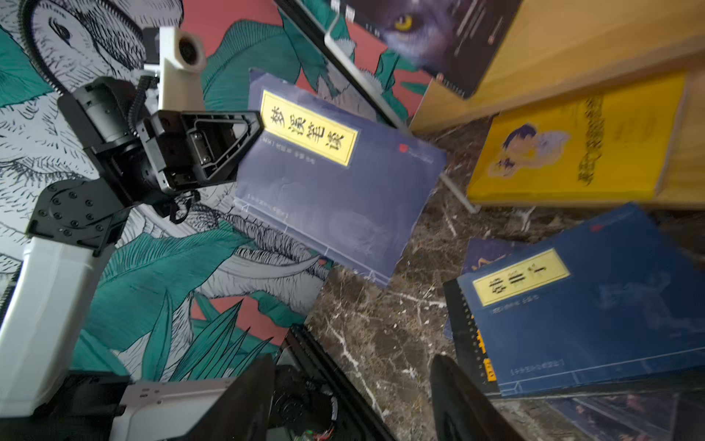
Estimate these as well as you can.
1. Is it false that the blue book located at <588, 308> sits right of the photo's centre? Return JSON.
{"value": "no"}
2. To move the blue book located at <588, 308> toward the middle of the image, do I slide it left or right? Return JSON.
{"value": "left"}
